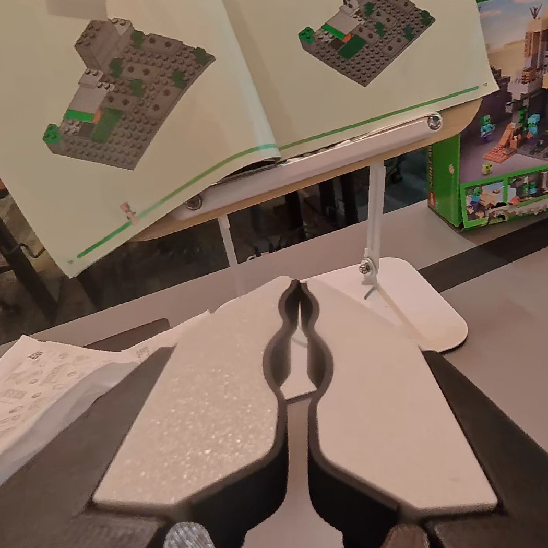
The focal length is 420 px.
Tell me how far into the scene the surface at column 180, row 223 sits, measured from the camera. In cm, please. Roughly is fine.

Estimated at 29 centimeters.

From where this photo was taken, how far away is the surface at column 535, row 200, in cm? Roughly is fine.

Its depth is about 49 centimeters.

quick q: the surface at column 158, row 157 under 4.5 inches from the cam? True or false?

False.

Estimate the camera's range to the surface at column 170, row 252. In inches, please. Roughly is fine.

90 inches or so.

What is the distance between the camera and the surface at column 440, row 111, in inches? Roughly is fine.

Somewhere near 13 inches.

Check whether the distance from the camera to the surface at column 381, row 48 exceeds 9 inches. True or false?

True.

